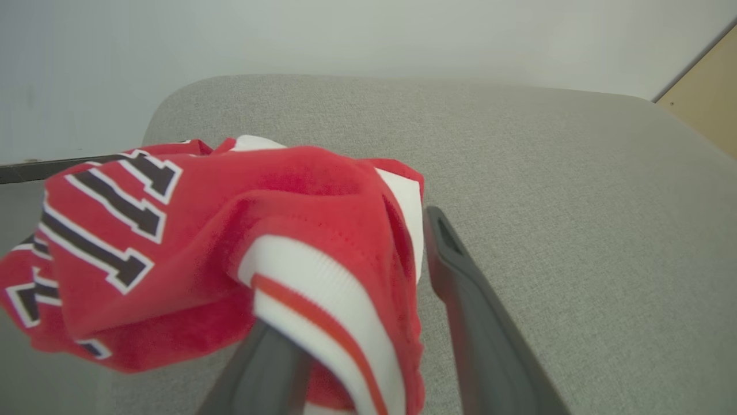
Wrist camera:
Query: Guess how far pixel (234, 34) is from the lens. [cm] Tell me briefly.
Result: The z-distance from the camera to pixel (234, 34) is 45.4 cm.
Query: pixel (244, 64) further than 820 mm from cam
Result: no
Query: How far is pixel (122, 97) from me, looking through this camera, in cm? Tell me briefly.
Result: Pixel (122, 97) is at a depth of 45.2 cm.
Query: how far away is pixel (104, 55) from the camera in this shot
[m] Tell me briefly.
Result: Along the camera's viewing axis, pixel (104, 55) is 0.401 m out.
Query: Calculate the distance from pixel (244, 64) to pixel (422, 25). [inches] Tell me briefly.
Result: From pixel (244, 64) to pixel (422, 25) it is 12.0 in.
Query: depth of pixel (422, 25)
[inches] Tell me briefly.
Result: In camera coordinates, pixel (422, 25) has a depth of 18.6 in.
